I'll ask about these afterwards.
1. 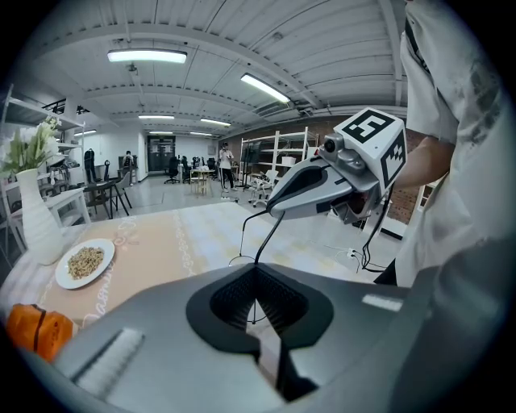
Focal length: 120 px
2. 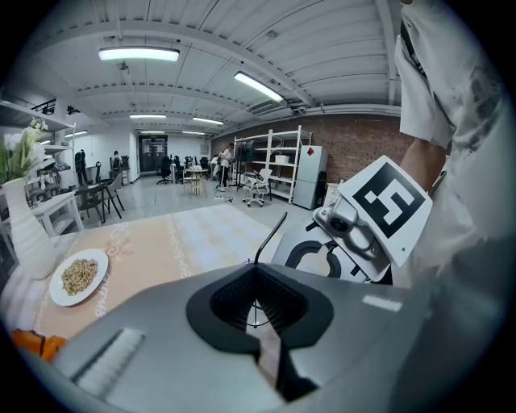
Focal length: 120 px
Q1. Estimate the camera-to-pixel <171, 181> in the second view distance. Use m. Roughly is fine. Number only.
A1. 4.4

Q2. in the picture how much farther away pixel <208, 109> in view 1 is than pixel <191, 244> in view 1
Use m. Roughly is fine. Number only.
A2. 3.3

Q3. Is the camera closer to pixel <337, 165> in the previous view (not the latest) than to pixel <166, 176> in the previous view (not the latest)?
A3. Yes.

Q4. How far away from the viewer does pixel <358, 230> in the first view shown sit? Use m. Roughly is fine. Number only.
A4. 2.0

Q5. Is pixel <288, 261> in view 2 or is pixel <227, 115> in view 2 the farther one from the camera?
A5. pixel <227, 115> in view 2

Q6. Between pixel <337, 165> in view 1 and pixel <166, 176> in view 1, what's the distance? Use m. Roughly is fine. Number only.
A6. 6.7

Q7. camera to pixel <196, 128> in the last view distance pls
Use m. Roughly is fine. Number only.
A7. 4.9

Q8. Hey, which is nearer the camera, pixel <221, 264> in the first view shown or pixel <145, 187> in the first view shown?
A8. pixel <221, 264> in the first view shown

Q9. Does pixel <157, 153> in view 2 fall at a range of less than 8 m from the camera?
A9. Yes.

